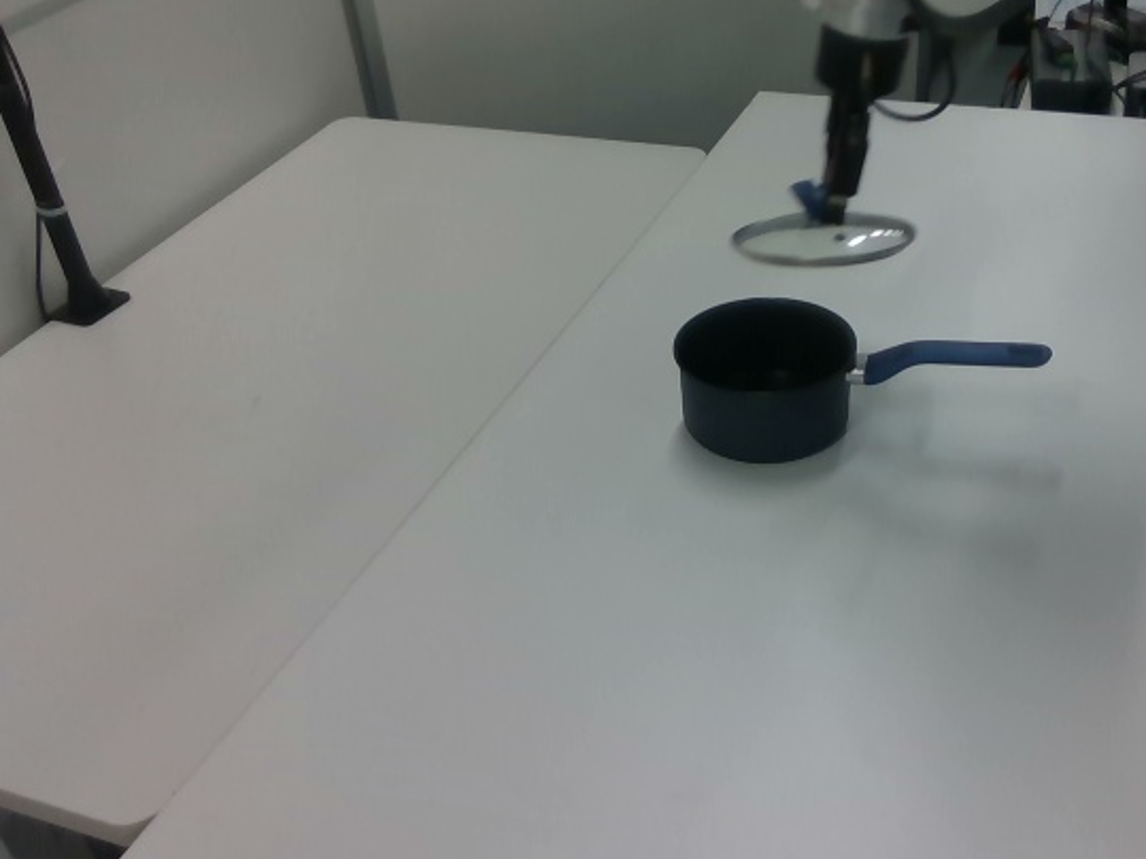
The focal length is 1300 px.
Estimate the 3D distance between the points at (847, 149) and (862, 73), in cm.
6.2
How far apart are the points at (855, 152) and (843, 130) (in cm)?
2.9
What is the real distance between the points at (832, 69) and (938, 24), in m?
0.156
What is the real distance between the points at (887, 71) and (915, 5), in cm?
13.8
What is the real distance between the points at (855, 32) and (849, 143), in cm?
8.8
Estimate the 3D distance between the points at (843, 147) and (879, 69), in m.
0.069
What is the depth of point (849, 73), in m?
1.068
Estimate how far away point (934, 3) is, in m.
0.910
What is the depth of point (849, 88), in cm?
107.7
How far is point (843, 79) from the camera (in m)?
1.074
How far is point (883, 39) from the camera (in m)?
1.054
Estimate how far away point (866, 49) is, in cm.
107.8
